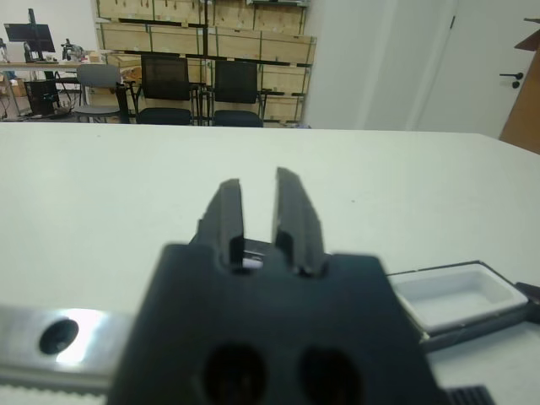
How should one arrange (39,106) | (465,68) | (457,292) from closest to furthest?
(457,292) → (465,68) → (39,106)

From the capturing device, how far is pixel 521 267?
22.1 cm

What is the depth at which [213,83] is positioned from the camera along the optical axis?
220.9 centimetres

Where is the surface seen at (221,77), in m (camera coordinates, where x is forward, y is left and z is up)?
(2.157, 0.292, 1.098)

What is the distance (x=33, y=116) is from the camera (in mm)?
2489

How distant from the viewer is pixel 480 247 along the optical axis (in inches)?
9.60

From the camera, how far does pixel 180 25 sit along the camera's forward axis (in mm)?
2198

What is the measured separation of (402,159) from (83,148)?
1.872 feet

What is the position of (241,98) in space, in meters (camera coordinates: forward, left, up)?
(2.236, 0.121, 0.949)

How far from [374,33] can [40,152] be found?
2379 millimetres

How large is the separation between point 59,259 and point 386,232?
291 millimetres

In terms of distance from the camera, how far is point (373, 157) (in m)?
0.475

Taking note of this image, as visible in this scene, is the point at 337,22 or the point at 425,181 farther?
the point at 337,22

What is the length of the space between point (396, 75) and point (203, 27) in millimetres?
1704

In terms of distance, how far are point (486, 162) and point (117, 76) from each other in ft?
7.769

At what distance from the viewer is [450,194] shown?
35.0cm

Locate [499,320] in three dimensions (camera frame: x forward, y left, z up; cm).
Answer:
(15.3, -15.6, -7.4)

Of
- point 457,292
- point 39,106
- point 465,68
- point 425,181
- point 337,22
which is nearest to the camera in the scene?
point 457,292

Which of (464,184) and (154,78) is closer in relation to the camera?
(464,184)

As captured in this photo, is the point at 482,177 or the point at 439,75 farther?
the point at 439,75

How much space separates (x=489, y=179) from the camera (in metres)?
0.421

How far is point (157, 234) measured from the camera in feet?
0.736

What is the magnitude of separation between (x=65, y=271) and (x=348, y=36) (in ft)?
8.257
